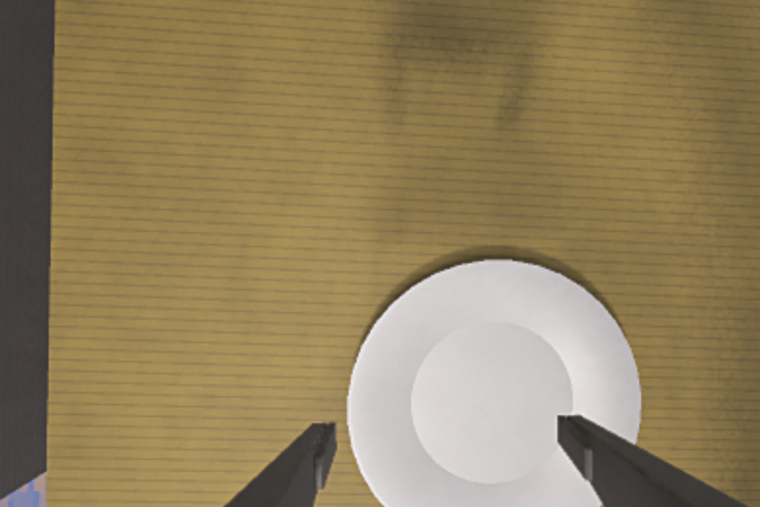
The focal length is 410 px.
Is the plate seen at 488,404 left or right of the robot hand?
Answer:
Right.
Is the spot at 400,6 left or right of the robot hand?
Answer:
Left.
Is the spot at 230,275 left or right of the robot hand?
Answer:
Left.
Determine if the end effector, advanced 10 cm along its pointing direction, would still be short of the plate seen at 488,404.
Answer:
Yes.
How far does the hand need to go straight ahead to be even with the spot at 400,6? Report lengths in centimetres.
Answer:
About 21 cm.
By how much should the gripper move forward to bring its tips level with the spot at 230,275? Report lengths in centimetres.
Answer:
About 20 cm.
